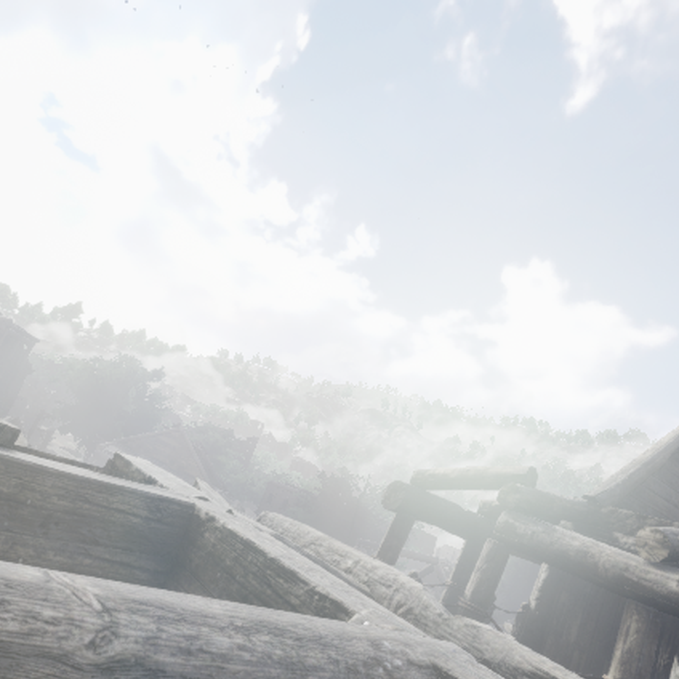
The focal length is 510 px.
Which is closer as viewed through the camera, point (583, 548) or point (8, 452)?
point (8, 452)

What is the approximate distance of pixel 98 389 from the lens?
5143cm

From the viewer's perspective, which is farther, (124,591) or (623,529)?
(623,529)

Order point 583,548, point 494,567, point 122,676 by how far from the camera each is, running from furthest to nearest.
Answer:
point 494,567, point 583,548, point 122,676

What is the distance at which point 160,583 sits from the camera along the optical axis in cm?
391

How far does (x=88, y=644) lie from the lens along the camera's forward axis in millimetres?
1299

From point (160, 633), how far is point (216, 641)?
182 mm

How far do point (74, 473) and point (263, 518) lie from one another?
3709 mm

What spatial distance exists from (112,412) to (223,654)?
178 ft

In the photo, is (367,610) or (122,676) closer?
(122,676)

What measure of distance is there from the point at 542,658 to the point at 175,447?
41.4 meters

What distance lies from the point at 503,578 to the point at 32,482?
45.7 metres

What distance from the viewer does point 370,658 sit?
1950mm

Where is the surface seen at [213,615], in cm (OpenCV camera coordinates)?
(-37, 82, 161)

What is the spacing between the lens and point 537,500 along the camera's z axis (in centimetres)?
873

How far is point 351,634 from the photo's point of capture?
200cm

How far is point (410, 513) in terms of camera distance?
33.7 feet

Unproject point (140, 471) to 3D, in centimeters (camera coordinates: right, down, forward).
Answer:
(-194, 127, 514)

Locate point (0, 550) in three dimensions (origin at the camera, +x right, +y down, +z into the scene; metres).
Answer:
(-2.06, 1.27, 3.27)

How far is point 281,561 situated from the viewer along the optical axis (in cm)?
312

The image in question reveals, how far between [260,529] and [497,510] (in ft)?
27.9

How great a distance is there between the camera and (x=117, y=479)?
157 inches

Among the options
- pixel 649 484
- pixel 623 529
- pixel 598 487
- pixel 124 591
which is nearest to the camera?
pixel 124 591
